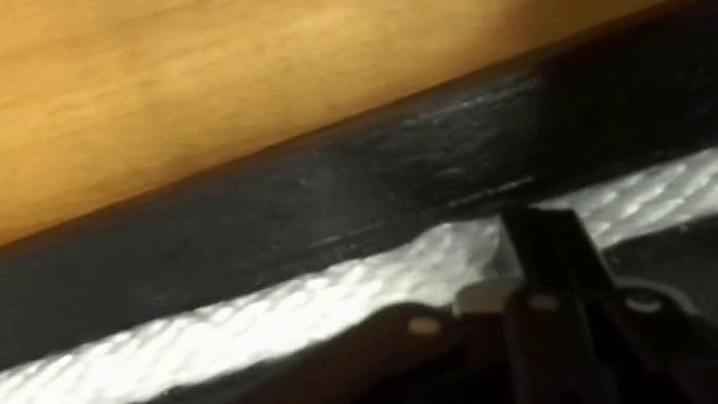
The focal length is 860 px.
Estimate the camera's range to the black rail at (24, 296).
Approximately 7.9 in
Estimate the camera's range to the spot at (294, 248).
Approximately 7.2 in
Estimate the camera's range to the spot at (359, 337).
Approximately 4.6 in
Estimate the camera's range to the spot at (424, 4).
Approximately 8.4 in
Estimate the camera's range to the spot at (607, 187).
Approximately 6.5 in
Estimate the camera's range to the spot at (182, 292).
Approximately 7.6 in
